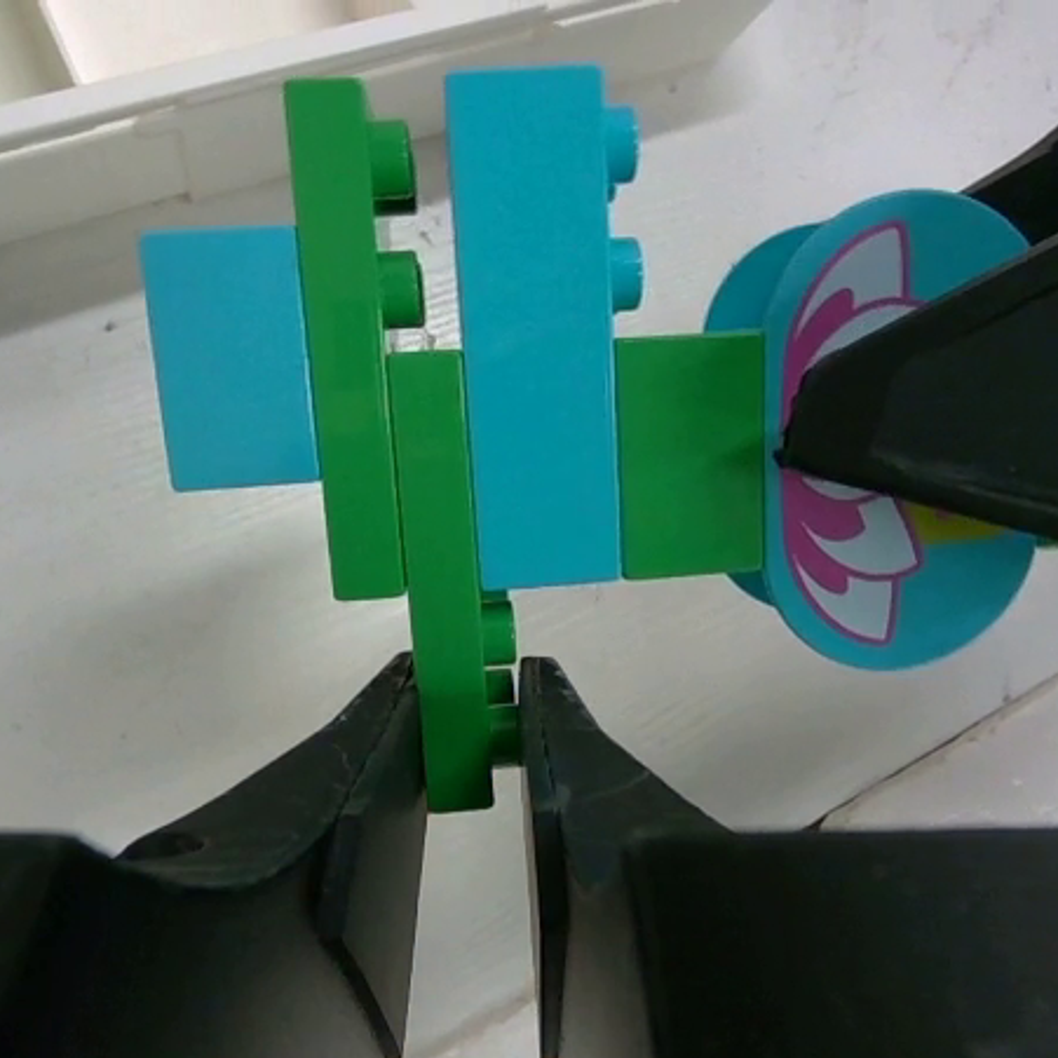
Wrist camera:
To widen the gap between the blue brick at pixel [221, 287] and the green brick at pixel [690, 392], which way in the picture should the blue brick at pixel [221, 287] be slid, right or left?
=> left
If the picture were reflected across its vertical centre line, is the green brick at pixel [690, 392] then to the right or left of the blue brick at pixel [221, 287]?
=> left
